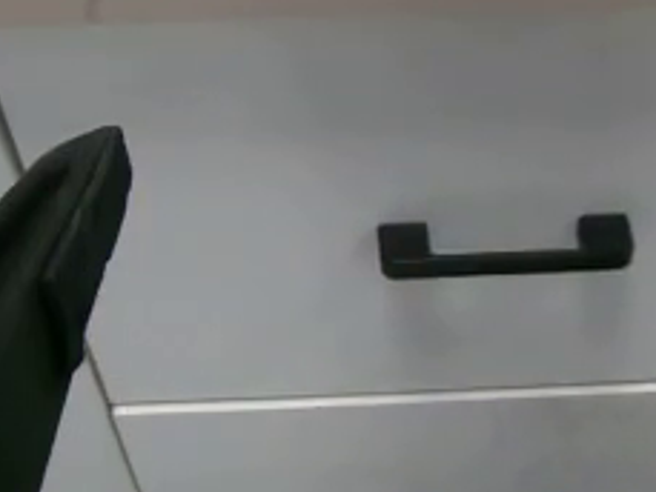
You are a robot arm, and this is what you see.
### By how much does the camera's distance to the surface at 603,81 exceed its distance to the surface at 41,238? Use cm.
roughly 20.4 cm

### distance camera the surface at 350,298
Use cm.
roughly 39.2 cm

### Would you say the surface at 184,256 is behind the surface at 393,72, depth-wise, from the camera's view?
yes

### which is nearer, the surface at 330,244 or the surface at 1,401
the surface at 1,401

